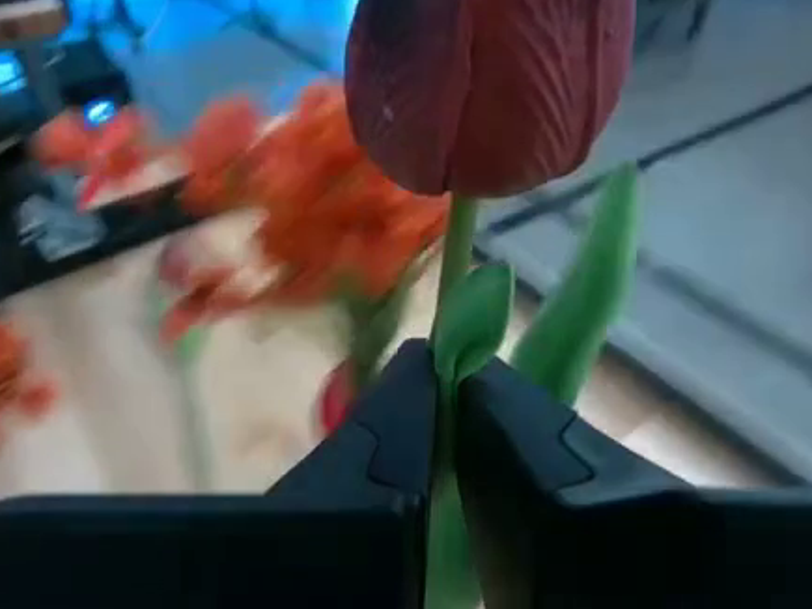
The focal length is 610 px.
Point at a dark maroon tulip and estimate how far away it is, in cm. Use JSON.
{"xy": [491, 40], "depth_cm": 8.4}
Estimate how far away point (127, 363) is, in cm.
51.8
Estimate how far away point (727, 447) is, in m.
0.41
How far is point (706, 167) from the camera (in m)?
2.31
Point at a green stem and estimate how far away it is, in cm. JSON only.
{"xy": [462, 215], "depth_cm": 10.0}
